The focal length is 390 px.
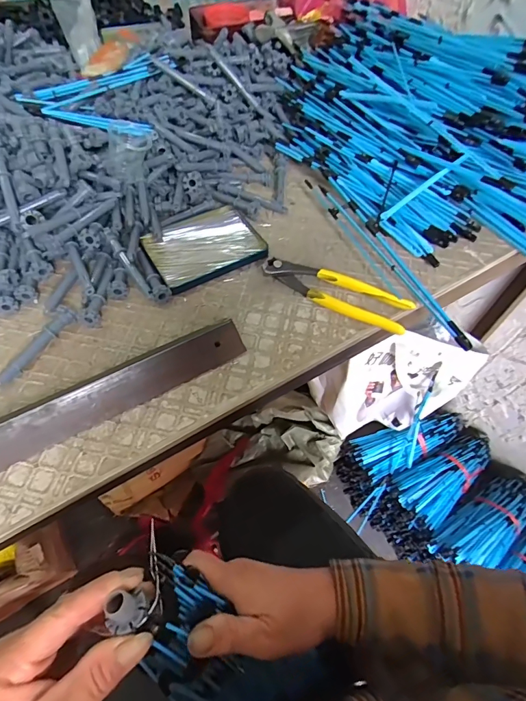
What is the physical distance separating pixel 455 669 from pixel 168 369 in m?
0.31

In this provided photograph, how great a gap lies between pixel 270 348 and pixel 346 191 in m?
0.24

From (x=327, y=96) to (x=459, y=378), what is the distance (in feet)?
1.78

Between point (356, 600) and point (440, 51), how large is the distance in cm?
59.1

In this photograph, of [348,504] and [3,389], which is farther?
[348,504]

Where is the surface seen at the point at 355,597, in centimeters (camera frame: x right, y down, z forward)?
(6.7, 18.0, 28.5)

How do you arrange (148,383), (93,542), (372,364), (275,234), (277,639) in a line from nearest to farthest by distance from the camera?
(277,639), (148,383), (275,234), (372,364), (93,542)

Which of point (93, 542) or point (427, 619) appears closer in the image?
point (427, 619)

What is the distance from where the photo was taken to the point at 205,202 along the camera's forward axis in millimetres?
486

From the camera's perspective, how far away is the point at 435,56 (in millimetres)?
477

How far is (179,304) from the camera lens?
1.383ft

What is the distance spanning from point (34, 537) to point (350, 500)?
0.73m

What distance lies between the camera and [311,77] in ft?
1.84

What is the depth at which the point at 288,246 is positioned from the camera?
1.548 feet

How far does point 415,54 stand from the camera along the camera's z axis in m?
0.50

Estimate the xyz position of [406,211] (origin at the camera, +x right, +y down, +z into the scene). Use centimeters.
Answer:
(17.5, -16.9, 47.6)

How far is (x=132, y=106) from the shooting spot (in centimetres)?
50.9

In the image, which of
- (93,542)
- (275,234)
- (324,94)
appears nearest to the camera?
(275,234)

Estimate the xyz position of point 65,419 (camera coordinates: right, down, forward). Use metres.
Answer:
(-0.168, 0.059, 0.334)

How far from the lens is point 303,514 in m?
0.49

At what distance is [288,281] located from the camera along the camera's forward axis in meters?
0.44

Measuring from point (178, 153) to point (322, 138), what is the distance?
0.20 m

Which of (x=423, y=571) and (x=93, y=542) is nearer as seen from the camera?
(x=423, y=571)
